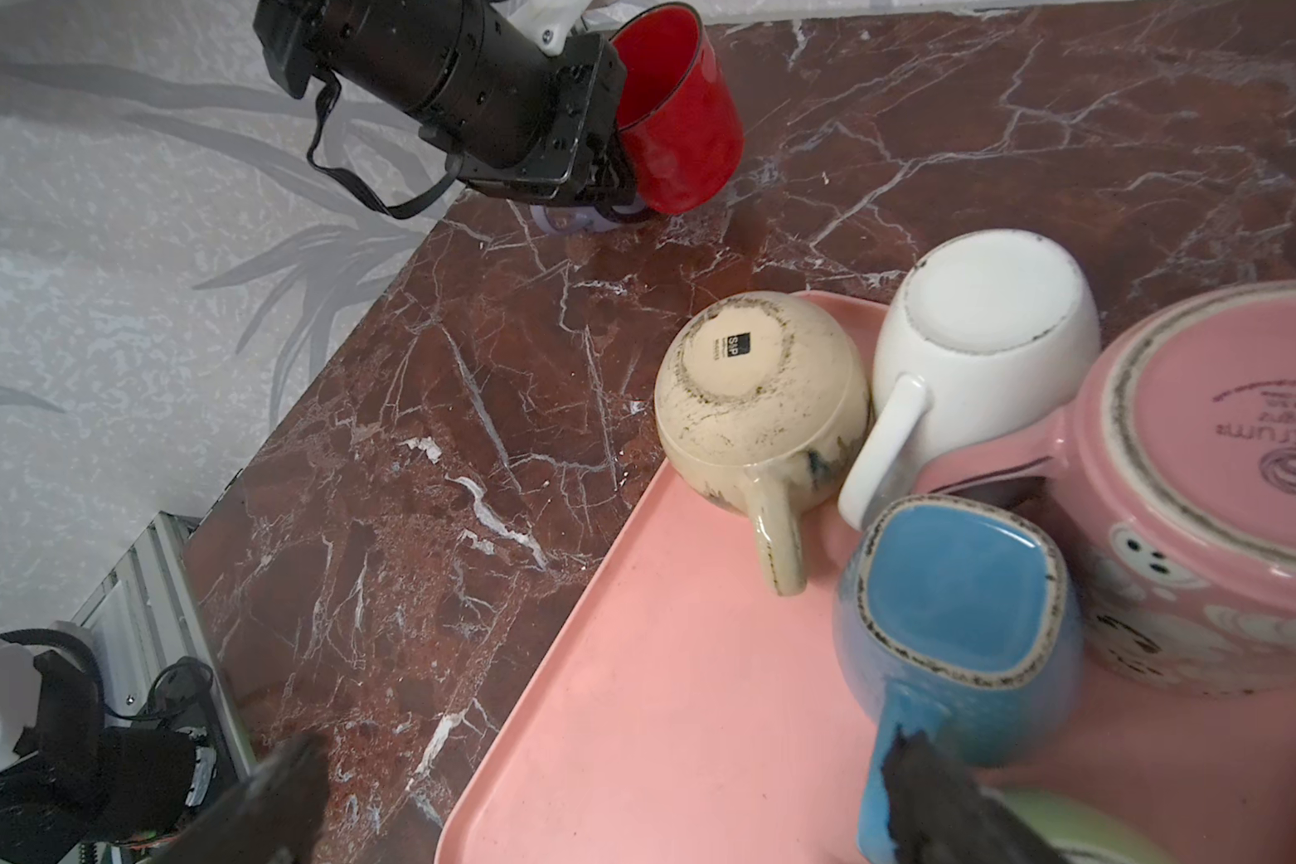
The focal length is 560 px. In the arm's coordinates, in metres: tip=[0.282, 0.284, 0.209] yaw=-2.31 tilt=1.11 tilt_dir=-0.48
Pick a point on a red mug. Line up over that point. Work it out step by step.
Red mug: pixel (672, 112)
Spot straight below the gripper: (801, 801)
Gap right in the image ~ 0.010 m, after correcting for the viewing angle (in raw pixels, the point is left of the landing spot)
Gap up in the image ~ 0.318 m
Image right, in the arm's axes = (cos(yaw), sin(yaw)) = (cos(-2.31), sin(-2.31)) = (-0.674, -0.739)
Image up, in the arm's axes = (-sin(yaw), cos(yaw)) = (0.739, -0.674)
Move = gap right * image right + gap up * image up = 0.010 * (-0.674, -0.739) + 0.318 * (0.739, -0.674) = (0.228, -0.222) m
Target = tip + move = (0.282, 0.284) + (0.228, -0.222) = (0.510, 0.062) m
Distance to move = sqrt(0.228**2 + (-0.222)**2) = 0.318 m
Lined up before moving (within 0.02 m)? 0.318 >= 0.02, so no
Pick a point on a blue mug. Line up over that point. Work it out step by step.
Blue mug: pixel (953, 620)
Spot straight below the gripper: (801, 801)
Gap right in the image ~ 0.067 m
Gap up in the image ~ 0.037 m
Image right, in the arm's axes = (cos(yaw), sin(yaw)) = (cos(-2.31), sin(-2.31)) = (-0.674, -0.739)
Image up, in the arm's axes = (-sin(yaw), cos(yaw)) = (0.739, -0.674)
Move = gap right * image right + gap up * image up = 0.067 * (-0.674, -0.739) + 0.037 * (0.739, -0.674) = (-0.018, -0.074) m
Target = tip + move = (0.282, 0.284) + (-0.018, -0.074) = (0.264, 0.210) m
Distance to move = sqrt((-0.018)**2 + (-0.074)**2) = 0.076 m
Lined up before moving (within 0.02 m)? 0.076 >= 0.02, so no
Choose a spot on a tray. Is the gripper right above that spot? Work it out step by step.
Tray: pixel (643, 672)
Spot straight below the gripper: (801, 801)
Gap right in the image ~ -0.071 m
Gap up in the image ~ 0.057 m
Image right, in the arm's axes = (cos(yaw), sin(yaw)) = (cos(-2.31), sin(-2.31)) = (-0.674, -0.739)
Image up, in the arm's axes = (-sin(yaw), cos(yaw)) = (0.739, -0.674)
Move = gap right * image right + gap up * image up = -0.071 * (-0.674, -0.739) + 0.057 * (0.739, -0.674) = (0.090, 0.014) m
Target = tip + move = (0.282, 0.284) + (0.090, 0.014) = (0.372, 0.298) m
Distance to move = sqrt(0.090**2 + 0.014**2) = 0.091 m
Lined up (within 0.02 m)? 0.091 >= 0.02, so no
